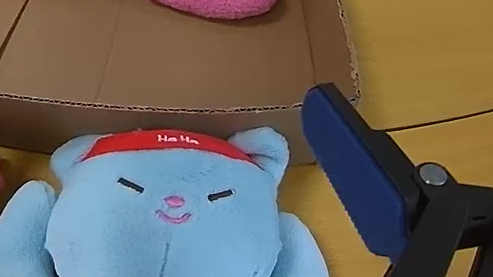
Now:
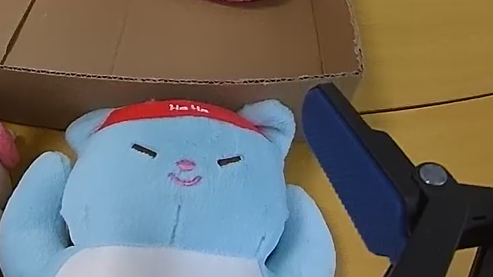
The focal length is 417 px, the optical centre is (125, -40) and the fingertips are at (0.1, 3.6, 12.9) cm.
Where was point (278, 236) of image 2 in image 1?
[271, 269]
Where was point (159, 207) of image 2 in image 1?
[148, 244]
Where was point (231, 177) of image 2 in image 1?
[222, 212]
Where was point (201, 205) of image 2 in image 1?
[191, 242]
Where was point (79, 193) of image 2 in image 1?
[65, 225]
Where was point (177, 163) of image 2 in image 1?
[165, 199]
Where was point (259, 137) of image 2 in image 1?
[251, 166]
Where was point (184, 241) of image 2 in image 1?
out of view
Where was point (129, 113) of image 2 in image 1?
[116, 143]
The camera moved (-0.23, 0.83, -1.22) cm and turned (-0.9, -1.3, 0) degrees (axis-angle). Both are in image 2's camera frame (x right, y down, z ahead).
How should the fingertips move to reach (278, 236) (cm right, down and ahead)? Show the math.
In image 1: (271, 269)
Lens distortion: too large to triangulate
Depth ≈ 15.7 cm
Right of the camera ≈ 7.3 cm
Down from the camera ≈ 13.3 cm
Offset = (right, down, depth) - fingertips = (7.3, 13.3, 15.7) - (0.1, 3.6, 12.9) = (7.2, 9.7, 2.8) cm
Between the fingers? no
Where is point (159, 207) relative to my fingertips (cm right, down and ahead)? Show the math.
In image 1: (148, 244)
Lens distortion: too large to triangulate
Depth ≈ 15.4 cm
Right of the camera ≈ 1.5 cm
Down from the camera ≈ 10.5 cm
Offset = (right, down, depth) - fingertips = (1.5, 10.5, 15.4) - (0.1, 3.6, 12.9) = (1.4, 6.9, 2.5) cm
Between the fingers? no
